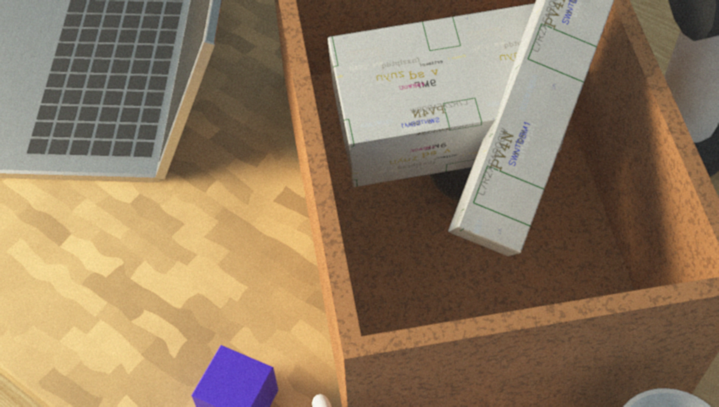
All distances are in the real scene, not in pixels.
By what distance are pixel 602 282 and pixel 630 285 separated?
22mm

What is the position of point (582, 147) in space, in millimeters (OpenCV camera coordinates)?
(196, -50, 889)

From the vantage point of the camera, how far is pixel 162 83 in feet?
3.046

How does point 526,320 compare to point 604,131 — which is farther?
point 604,131

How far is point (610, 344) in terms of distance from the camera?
654 mm

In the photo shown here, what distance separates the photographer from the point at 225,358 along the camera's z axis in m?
0.741

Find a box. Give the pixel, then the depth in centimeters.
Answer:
(423,91), 71.3 centimeters

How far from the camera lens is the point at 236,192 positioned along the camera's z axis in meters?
0.876

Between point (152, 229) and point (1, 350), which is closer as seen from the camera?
point (1, 350)

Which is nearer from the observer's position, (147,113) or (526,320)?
(526,320)

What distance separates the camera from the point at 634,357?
67.9cm

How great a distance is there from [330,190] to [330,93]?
0.912 feet

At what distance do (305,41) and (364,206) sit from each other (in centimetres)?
16.2

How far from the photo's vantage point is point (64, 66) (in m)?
0.942

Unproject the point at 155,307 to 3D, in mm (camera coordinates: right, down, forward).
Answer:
(-165, 84, 815)

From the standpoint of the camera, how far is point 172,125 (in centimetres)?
82.3

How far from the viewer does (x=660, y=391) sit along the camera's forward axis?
65.9 centimetres
